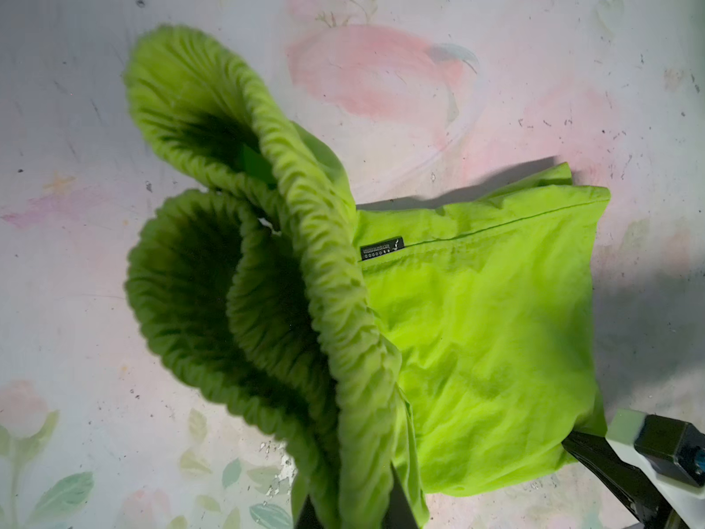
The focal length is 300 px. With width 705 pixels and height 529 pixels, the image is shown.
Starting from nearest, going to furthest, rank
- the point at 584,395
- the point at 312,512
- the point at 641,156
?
the point at 312,512, the point at 584,395, the point at 641,156

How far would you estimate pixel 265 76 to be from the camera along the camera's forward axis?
271 millimetres

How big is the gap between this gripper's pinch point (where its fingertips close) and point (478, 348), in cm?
23.7

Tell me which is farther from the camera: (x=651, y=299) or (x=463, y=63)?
(x=651, y=299)

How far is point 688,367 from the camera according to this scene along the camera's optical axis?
0.377m

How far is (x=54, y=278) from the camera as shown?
242 millimetres

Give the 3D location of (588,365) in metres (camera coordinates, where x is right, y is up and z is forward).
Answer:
(0.254, -0.102, 0.310)

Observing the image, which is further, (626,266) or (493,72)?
(626,266)

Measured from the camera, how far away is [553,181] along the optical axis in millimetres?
306

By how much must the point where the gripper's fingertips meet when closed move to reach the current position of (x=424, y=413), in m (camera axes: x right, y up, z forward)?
(0.069, -0.075, 0.182)

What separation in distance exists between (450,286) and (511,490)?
0.249 metres

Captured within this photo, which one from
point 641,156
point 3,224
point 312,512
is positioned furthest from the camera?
point 641,156

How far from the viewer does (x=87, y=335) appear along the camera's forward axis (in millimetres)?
246

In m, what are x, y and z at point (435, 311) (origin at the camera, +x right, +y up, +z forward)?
(0.078, -0.043, 0.278)

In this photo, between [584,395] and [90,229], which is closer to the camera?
[90,229]

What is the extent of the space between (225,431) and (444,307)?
232 millimetres

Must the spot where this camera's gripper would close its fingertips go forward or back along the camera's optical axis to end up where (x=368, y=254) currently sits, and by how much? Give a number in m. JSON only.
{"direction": "forward", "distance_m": 0.171}

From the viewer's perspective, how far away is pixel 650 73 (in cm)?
35.1

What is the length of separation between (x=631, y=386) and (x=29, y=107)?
2.169 feet

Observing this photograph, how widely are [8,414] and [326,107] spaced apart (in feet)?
1.185

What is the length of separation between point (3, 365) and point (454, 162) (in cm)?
42.7

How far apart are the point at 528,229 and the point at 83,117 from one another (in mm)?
398

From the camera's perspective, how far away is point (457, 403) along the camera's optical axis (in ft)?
0.921

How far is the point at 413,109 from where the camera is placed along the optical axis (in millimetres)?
297

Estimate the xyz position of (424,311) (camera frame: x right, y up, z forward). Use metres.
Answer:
(0.067, -0.042, 0.275)

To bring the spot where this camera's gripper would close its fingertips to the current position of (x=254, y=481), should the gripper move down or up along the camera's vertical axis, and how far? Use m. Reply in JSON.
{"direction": "down", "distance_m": 0.138}
